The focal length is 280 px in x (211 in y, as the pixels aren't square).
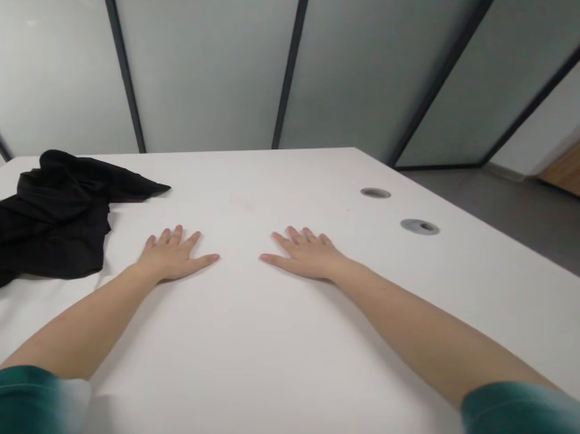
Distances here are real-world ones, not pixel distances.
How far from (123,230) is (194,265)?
0.669 feet

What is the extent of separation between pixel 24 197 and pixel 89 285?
297 mm

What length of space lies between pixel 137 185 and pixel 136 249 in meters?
0.25

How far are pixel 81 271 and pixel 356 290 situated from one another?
0.42 m

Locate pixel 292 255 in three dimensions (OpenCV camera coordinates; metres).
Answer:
(0.001, 0.089, 0.498)

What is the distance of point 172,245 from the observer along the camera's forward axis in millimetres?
455

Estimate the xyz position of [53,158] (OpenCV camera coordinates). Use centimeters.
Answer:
(-49.7, -17.2, 49.1)

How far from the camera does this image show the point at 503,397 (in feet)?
0.94

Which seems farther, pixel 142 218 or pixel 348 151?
pixel 348 151

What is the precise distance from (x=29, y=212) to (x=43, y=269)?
176 mm

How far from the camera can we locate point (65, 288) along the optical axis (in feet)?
1.10

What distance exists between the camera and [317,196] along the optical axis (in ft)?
2.46

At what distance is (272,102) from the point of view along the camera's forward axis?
2030 mm

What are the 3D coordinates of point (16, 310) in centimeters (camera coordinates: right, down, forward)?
(-36.2, 17.0, 28.1)

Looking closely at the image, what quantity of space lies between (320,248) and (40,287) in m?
0.46

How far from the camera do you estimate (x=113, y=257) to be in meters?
0.42

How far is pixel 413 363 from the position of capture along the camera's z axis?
360 millimetres

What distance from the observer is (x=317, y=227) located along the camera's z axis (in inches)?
24.29

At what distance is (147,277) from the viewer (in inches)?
13.44
